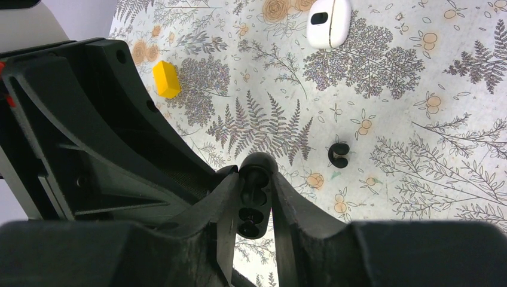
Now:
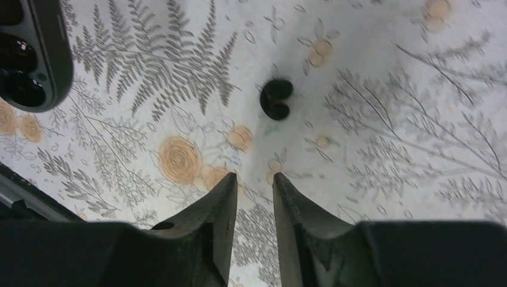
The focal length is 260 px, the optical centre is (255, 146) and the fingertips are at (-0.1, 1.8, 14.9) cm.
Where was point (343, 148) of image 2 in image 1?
[385, 185]
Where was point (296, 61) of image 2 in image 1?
[350, 132]
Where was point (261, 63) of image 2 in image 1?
[328, 133]
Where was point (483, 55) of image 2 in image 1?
[467, 125]
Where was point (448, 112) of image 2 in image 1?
[452, 160]
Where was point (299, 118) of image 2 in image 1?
[354, 166]
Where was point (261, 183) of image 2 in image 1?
[330, 210]
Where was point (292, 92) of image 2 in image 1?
[349, 150]
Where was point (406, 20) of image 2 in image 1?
[416, 107]
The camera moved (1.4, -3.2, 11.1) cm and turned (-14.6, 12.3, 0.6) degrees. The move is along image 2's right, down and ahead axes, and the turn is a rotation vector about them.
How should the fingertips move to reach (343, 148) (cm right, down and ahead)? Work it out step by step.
In image 1: (385, 185)
Lens distortion: small
Without the rotation = (385, 185) rotated by (14.6, -12.3, -0.6) degrees = (321, 117)
Disparity in y = 117 - 148 = -31 px
Pixels from centre = 117 - 146 = -29 px
Depth = (focal length · move down - pixels from centre · move ahead) / disparity = (260 · (-3.2) - (-29) · 11.1) / (-31) = (-832 - (-321.9)) / (-31) = -510.1 / (-31) = 16.5 cm
Right of the camera = (x - centre x) · depth / focal length = (343 - 255) · 16.5 / 260 = 5.6 cm
Down from the camera = (y - centre y) · depth / focal length = (148 - 146) · 16.5 / 260 = 0.1 cm
From the fingertips = (right, down, depth) - fingertips = (5.6, 0.1, 16.5) - (-0.1, 1.8, 14.9) = (5.7, -1.7, 1.6) cm
Would the fingertips close on that exact spot? no
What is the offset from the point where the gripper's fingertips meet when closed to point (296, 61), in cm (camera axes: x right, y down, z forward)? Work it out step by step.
In image 1: (350, 132)
Lens distortion: small
Without the rotation = (350, 132) rotated by (14.6, -12.3, -0.6) degrees = (293, 65)
Disparity in y = 65 - 61 = 4 px, too small to triangulate
Depth ≈ 16.4 cm
Right of the camera = (x - centre x) · depth / focal length = (296 - 255) · 16.4 / 260 = 2.6 cm
Down from the camera = (y - centre y) · depth / focal length = (61 - 146) · 16.4 / 260 = -5.4 cm
From the fingertips = (right, down, depth) - fingertips = (2.6, -5.4, 16.4) - (-0.1, 1.8, 14.9) = (2.7, -7.2, 1.5) cm
Would the fingertips close on that exact spot? no
